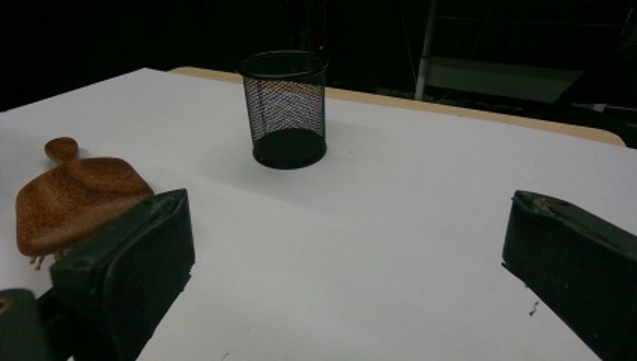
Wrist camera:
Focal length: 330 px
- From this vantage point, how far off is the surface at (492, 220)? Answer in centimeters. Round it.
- About 27 centimeters
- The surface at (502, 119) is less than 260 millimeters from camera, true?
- No
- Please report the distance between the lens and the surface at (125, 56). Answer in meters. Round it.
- About 1.39 meters
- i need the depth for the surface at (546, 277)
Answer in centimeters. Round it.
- About 7 centimeters
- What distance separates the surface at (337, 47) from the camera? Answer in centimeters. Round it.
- About 206 centimeters
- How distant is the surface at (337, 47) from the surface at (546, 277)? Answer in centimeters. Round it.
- About 216 centimeters
